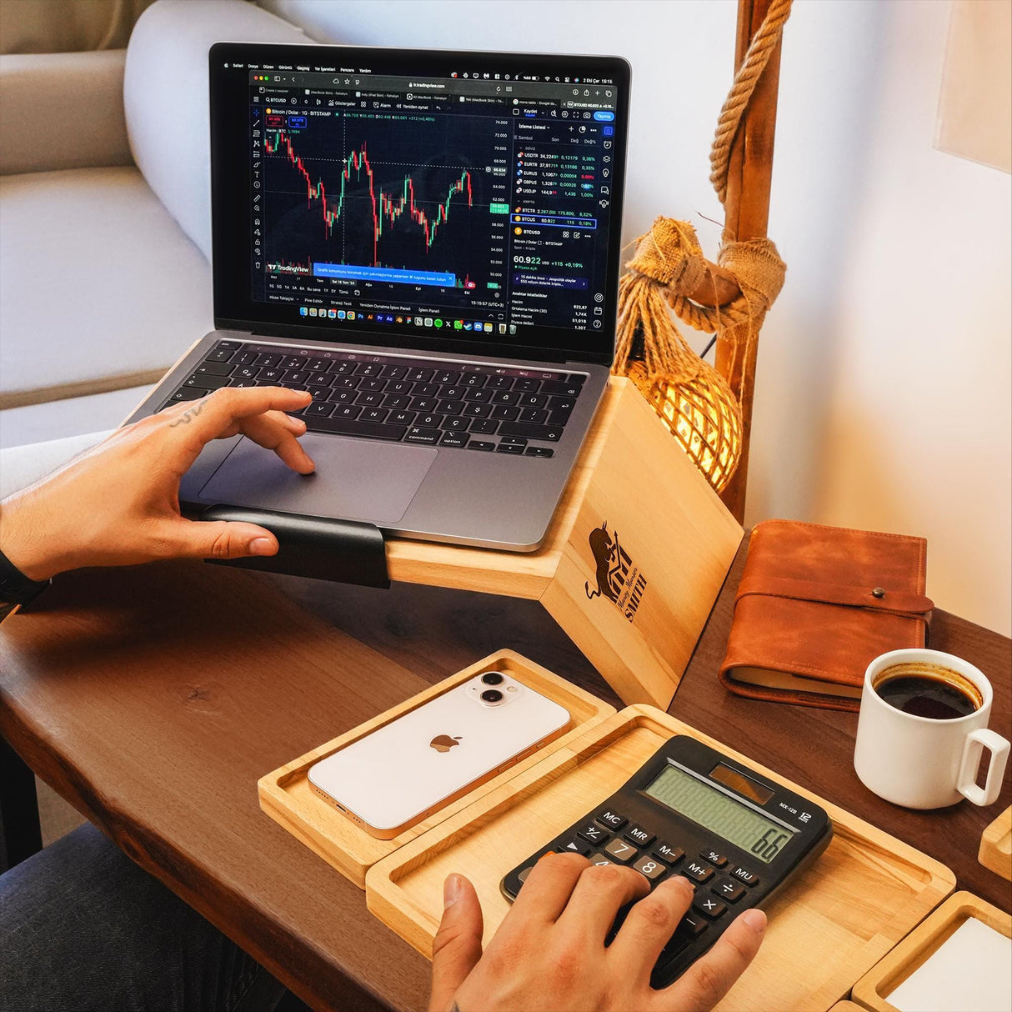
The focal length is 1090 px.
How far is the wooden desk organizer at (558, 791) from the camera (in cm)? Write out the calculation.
Opposite edges: (366, 898), (952, 876)
Real size ≈ 34.1 cm
Size in the image = sqrt((952 - 366)^2 + (898 - 876)^2) = 586 px
Depth = focal length * real size / size in the image = 1090 * 34.1 / 586 = 63.4 cm
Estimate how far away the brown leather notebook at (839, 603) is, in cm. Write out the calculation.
Opposite edges: (733, 606), (927, 630)
Real size ≈ 14.5 cm
Size in the image = sqrt((927 - 733)^2 + (630 - 606)^2) = 195 px
Depth = focal length * real size / size in the image = 1090 * 14.5 / 195 = 81.1 cm
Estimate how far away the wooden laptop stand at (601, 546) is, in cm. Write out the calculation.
Opposite edges: (386, 544), (673, 696)
Real size ≈ 24.3 cm
Size in the image = sqrt((673 - 386)^2 + (696 - 544)^2) = 325 px
Depth = focal length * real size / size in the image = 1090 * 24.3 / 325 = 81.5 cm
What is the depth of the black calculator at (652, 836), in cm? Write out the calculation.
Opposite edges: (501, 890), (831, 826)
Real size ≈ 19.6 cm
Size in the image = sqrt((831 - 501)^2 + (890 - 826)^2) = 336 px
Depth = focal length * real size / size in the image = 1090 * 19.6 / 336 = 63.6 cm
